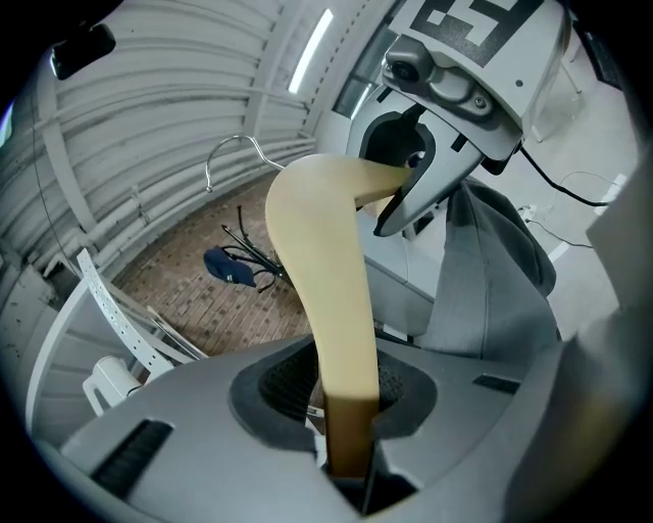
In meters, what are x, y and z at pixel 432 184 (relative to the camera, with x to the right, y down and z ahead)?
(0.065, -0.047, 0.080)

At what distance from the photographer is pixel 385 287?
977mm

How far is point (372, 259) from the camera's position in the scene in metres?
0.846

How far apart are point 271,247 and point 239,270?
2.566 feet

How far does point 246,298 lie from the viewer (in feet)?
3.257

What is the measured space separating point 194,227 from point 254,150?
108.5 cm

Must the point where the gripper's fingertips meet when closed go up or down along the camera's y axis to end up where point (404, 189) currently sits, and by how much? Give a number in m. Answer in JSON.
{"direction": "up", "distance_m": 0.101}

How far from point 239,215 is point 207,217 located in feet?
3.061

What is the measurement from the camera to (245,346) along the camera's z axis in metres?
0.814

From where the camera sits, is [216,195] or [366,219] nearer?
[366,219]

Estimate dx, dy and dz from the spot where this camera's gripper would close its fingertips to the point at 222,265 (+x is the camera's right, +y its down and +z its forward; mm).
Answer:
(-452, -32, 466)

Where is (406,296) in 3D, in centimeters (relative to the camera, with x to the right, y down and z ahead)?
(52.8, 24.9, 96.1)

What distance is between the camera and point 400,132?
9.6 centimetres

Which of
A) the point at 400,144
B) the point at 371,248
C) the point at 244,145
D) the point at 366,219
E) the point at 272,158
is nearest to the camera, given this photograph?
the point at 400,144

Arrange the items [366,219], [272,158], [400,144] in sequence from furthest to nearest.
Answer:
[272,158] → [366,219] → [400,144]

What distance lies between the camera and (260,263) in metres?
0.690

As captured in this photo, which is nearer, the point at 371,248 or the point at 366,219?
the point at 371,248

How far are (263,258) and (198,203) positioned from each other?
120.9cm

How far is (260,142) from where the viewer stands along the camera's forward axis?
1896mm

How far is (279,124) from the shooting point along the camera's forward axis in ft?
6.507

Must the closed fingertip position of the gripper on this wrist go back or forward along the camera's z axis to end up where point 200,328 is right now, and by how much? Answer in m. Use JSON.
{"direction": "forward", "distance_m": 0.634}

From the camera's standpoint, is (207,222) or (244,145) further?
(244,145)

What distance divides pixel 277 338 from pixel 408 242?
124.7 cm

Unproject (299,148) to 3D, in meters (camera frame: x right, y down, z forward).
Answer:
(-0.542, -2.089, 2.497)

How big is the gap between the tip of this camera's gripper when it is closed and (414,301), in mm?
1067

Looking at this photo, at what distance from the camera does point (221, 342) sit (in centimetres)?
76.4

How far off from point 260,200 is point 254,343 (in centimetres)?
147.8
